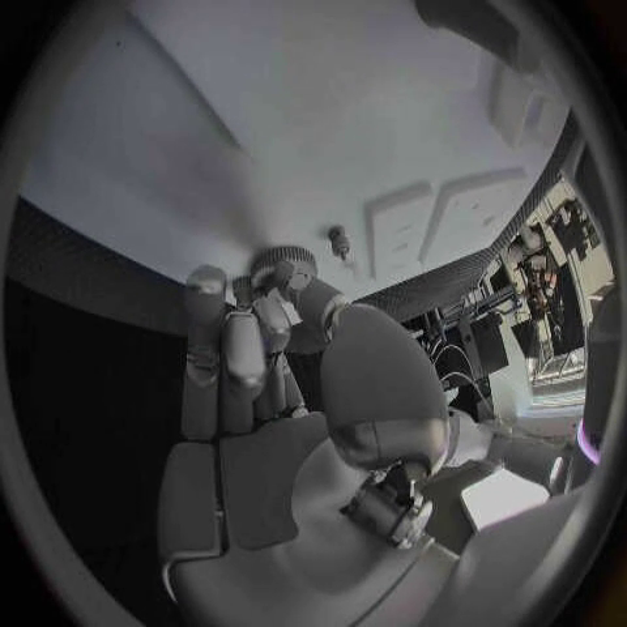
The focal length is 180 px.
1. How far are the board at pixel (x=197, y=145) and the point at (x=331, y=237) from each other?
3.9 in.
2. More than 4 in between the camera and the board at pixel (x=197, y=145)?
No.
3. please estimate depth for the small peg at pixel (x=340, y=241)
4.8 in.
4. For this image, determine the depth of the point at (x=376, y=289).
10.3 in.
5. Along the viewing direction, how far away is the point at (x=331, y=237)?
5.1 in.
